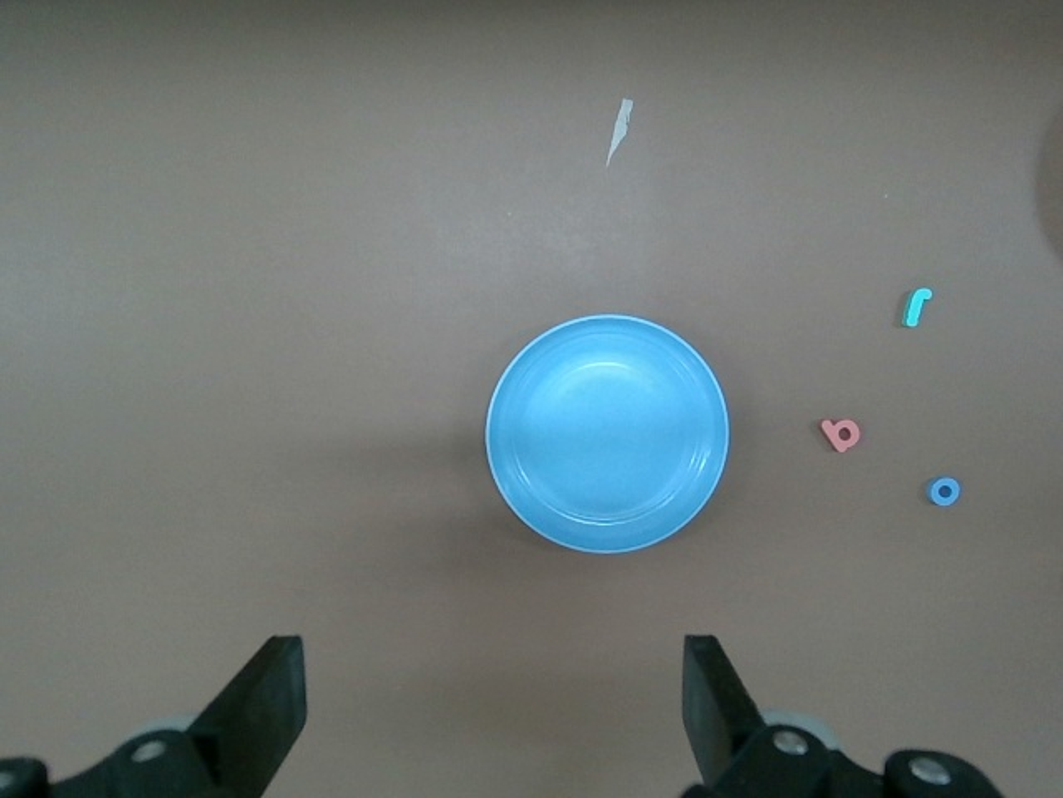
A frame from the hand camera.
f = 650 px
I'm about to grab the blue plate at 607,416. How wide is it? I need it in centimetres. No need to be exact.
20 centimeters
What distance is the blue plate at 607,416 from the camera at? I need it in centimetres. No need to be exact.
54 centimeters
